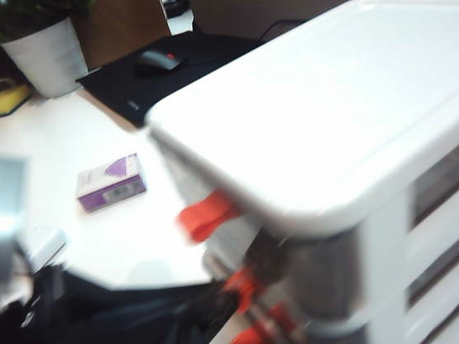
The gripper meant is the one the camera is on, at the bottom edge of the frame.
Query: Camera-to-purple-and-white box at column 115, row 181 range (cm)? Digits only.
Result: 42.1
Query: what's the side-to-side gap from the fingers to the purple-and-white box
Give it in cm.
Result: 11.7 to the left
